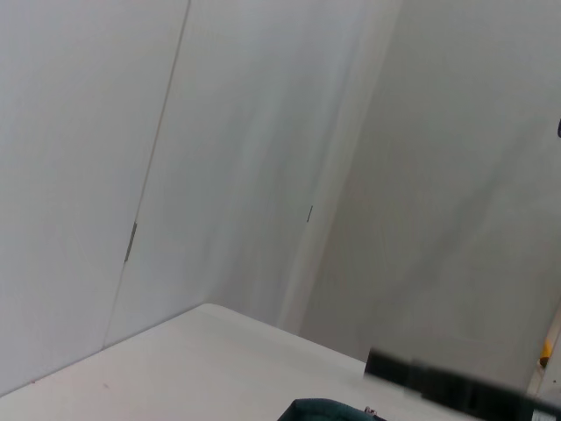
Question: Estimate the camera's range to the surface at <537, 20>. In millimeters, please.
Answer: 1484 millimeters.

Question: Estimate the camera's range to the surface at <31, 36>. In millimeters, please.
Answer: 355 millimeters.

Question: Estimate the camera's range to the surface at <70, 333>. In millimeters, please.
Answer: 487 millimeters.

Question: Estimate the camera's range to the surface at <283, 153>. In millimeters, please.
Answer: 919 millimeters.

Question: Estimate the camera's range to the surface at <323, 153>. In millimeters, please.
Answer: 1203 millimeters.

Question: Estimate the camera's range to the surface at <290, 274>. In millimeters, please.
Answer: 1266 millimeters.

